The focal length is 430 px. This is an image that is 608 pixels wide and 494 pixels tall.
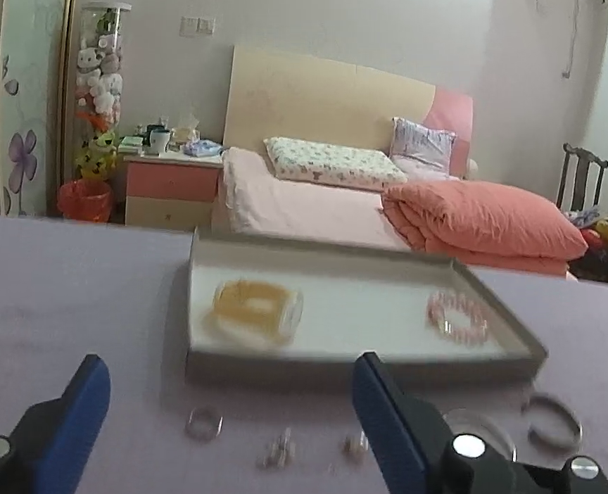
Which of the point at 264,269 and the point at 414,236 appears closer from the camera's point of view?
the point at 264,269

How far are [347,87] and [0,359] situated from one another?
2.248 metres

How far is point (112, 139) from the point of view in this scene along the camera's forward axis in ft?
6.340

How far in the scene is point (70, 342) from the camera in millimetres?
289

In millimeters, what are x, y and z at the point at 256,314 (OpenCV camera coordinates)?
(-37, 54, 338)

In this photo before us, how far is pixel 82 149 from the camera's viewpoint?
192.9 cm

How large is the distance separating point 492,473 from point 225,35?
2.314 meters

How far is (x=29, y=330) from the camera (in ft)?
0.936

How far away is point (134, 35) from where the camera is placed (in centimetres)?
191.5

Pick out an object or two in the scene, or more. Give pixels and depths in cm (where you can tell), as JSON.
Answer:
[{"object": "small ring", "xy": [203, 423]}, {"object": "yellow watch", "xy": [253, 314], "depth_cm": 33.9}, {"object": "pink bead bracelet", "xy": [457, 317]}, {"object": "silver bangle", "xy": [551, 420]}, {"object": "grey tray", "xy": [316, 371], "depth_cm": 29.6}]

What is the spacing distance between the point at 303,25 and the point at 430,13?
0.790 metres

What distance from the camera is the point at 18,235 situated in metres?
0.418

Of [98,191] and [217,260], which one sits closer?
[217,260]

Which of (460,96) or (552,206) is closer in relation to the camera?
(552,206)

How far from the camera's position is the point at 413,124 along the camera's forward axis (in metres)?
2.305

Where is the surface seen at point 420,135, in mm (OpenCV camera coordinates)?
(664, -615, 2310)

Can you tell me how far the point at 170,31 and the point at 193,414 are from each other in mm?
2175

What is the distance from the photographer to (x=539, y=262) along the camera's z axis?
1.423 meters
